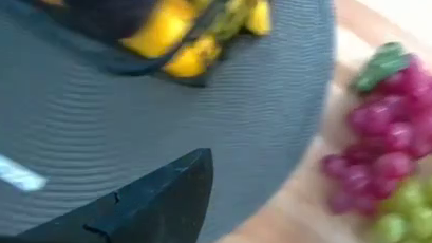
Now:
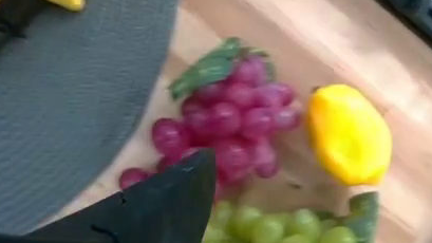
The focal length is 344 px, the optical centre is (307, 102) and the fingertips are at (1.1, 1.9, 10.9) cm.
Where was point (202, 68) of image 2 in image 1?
[381, 63]
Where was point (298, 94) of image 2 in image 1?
out of view
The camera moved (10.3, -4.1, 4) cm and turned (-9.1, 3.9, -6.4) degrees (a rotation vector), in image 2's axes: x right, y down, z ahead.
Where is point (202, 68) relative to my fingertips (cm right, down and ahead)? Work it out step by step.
Same point in image 1: (381, 63)
Lens distortion: small
With the camera's turn undone = (381, 63) rotated by (9.1, -3.9, 6.4) degrees = (366, 15)
Disparity in x = 366 − 202 = 164 px
Pixels from centre = 366 − 307 = 59 px
Depth = (focal length × move right − pixels from centre × move ahead) / disparity = (344 × 10.3 − 59 × 4) / 164 = (3543.2 − 236) / 164 = 3307.2 / 164 = 20.2 cm
Right of the camera = (x − centre x) × depth / focal length = (202 − 307) × 20.2 / 344 = -6.2 cm
Down from the camera = (y − centre y) × depth / focal length = (68 − 102) × 20.2 / 344 = -2.0 cm
Offset = (right, down, depth) − fingertips = (-6.2, -2.0, 20.2) − (1.1, 1.9, 10.9) = (-7.3, -3.9, 9.3) cm
Between the fingers? no
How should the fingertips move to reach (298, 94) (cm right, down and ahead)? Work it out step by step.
Same point in image 1: out of view, so can't triangulate
Depth by eye ≈ 24.6 cm
Right of the camera = (x − centre x) × depth / focal length = (298 − 307) × 24.6 / 344 = -0.6 cm
Down from the camera = (y − centre y) × depth / focal length = (94 − 102) × 24.6 / 344 = -0.6 cm
Offset = (right, down, depth) − fingertips = (-0.6, -0.6, 24.6) − (1.1, 1.9, 10.9) = (-1.7, -2.5, 13.7) cm
Between the fingers? no
